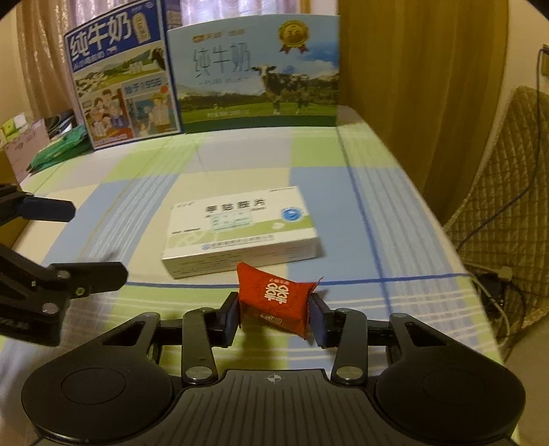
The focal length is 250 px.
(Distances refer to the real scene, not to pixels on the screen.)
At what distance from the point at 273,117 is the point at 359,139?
150 mm

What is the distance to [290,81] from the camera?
36.0cm

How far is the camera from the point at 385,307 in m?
0.174

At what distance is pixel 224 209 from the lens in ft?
0.728

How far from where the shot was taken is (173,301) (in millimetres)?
187

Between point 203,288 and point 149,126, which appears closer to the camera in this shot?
point 203,288

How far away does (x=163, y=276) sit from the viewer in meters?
0.205

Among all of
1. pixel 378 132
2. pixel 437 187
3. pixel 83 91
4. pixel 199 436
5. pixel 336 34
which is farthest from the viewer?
pixel 437 187

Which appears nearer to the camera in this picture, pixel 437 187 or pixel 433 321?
pixel 433 321

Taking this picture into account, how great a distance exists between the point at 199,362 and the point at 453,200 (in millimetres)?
901

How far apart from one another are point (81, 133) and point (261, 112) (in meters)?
0.397

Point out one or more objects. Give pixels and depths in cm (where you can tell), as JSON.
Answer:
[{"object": "cardboard box", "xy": [24, 144]}, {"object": "dark blue carton", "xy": [124, 75], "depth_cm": 33.5}, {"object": "checked tablecloth", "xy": [240, 161], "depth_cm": 33.5}, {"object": "small red packet", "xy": [278, 302], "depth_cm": 13.5}, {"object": "cow", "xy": [277, 84], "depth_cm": 36.5}]

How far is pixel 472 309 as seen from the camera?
0.161 metres

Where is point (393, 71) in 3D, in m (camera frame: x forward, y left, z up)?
(0.444, -0.270, 0.374)

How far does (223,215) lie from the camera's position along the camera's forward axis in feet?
0.711

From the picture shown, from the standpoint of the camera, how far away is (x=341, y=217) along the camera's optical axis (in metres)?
0.246

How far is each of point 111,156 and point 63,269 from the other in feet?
1.320

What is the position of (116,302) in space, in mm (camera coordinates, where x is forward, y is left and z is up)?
(185, 135, -56)
